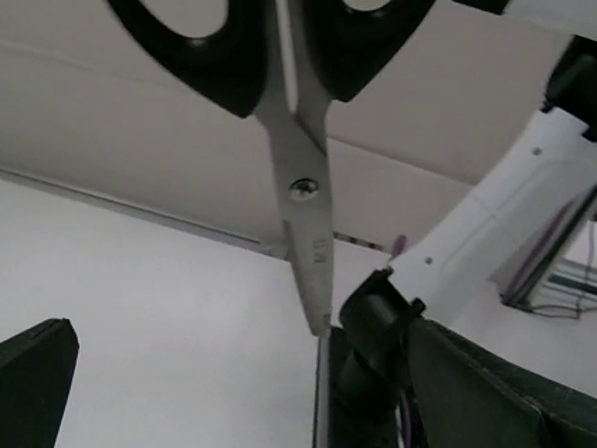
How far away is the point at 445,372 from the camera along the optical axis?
0.396 ft

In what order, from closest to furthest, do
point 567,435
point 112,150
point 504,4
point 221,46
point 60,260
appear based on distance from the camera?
point 567,435
point 221,46
point 504,4
point 60,260
point 112,150

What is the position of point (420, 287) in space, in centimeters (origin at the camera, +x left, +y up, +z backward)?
(-10.3, -5.4, -47.5)

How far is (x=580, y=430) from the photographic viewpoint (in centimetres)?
7.4

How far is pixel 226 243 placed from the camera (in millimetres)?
767

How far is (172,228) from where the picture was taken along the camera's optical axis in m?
0.741

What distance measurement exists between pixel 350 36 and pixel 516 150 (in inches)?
15.13

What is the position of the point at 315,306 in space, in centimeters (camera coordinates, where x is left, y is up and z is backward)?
(-0.5, -2.6, -17.3)

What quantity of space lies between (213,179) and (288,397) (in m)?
0.351

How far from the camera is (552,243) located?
0.779 meters

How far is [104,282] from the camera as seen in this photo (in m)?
0.605

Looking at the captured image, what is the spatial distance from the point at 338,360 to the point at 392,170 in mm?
303

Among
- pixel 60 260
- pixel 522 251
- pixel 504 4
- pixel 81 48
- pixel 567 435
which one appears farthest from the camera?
pixel 522 251

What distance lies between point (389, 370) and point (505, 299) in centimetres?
40.9

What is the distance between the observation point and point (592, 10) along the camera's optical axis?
33.3cm

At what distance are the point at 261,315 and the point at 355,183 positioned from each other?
0.256 m

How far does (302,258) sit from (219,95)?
5.7cm

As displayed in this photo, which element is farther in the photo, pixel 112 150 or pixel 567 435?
pixel 112 150

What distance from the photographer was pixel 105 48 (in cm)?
70.5

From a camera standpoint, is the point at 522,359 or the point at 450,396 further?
the point at 522,359

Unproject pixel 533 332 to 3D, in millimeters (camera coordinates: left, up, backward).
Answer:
(-327, -152, -782)

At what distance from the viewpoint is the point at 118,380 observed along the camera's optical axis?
0.500 meters

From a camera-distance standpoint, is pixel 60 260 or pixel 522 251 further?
pixel 522 251
